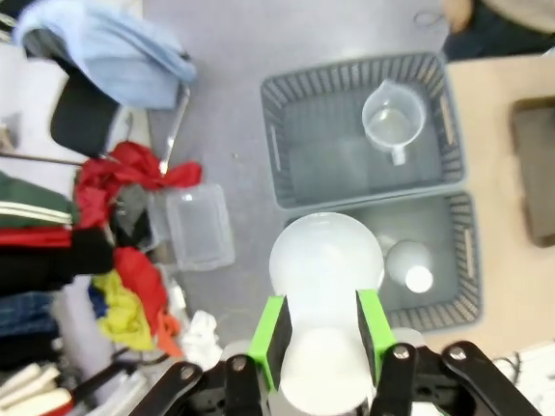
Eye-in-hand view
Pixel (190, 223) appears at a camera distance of 1.6m.
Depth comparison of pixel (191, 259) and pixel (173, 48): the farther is pixel (191, 259).
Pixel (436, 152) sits 0.6m from the camera.
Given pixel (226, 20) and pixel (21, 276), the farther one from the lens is pixel (226, 20).
